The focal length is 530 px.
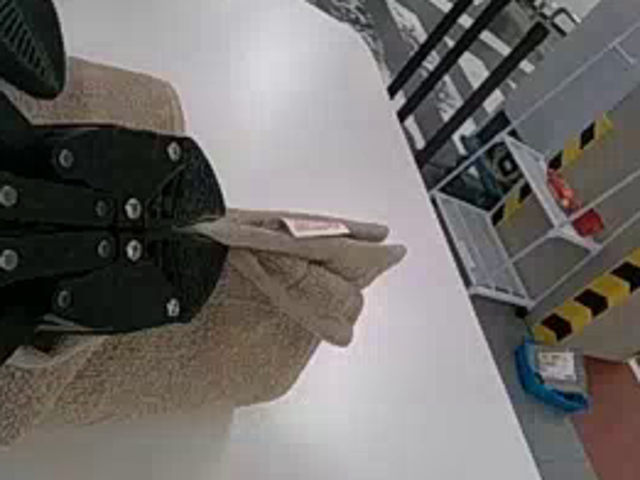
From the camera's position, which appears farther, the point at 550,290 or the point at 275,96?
the point at 550,290

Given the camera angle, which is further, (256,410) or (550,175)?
(550,175)

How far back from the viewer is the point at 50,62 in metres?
0.30

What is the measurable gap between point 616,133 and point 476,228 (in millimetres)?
729

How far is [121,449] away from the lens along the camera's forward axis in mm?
271

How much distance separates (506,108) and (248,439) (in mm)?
2681

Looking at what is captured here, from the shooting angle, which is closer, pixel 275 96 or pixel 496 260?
pixel 275 96

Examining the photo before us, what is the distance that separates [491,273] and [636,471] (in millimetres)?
1001

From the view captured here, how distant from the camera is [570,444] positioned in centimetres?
187.5

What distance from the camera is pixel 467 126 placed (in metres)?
3.28

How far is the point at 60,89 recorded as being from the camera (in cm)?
29.9

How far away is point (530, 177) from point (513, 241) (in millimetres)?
485

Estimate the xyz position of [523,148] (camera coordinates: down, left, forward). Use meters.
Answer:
(-0.393, -0.867, 2.158)

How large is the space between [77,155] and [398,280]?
1.164 ft

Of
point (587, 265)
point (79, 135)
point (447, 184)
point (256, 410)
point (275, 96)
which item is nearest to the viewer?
point (79, 135)

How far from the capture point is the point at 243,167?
1.515ft

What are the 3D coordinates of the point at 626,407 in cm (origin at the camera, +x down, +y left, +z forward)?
(79.6, -143.6, 232.2)

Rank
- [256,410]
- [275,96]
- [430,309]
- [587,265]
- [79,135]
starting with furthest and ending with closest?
[587,265], [275,96], [430,309], [256,410], [79,135]

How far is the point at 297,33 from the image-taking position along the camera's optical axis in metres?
0.70

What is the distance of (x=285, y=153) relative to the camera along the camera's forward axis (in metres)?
0.51

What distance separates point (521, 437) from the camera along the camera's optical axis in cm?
42.8

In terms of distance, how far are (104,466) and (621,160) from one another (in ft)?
7.42

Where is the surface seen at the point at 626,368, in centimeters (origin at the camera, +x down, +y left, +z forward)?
(68.0, -159.9, 258.3)
